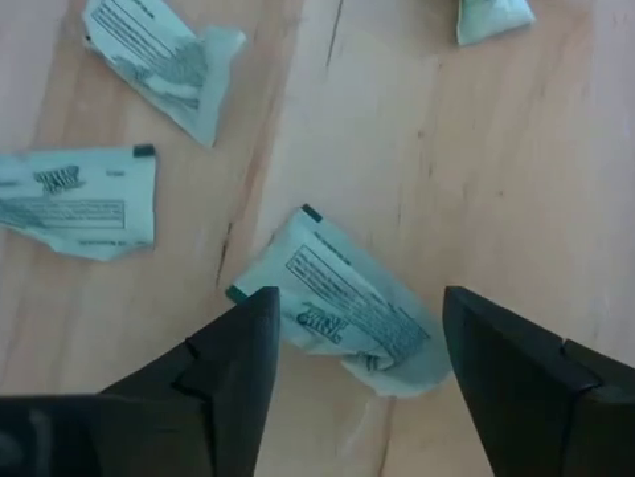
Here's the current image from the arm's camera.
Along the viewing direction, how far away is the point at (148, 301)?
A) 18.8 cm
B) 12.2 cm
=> B) 12.2 cm
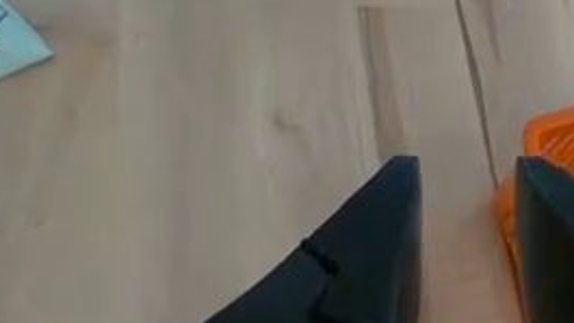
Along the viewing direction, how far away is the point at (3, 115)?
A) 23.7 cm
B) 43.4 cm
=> A) 23.7 cm
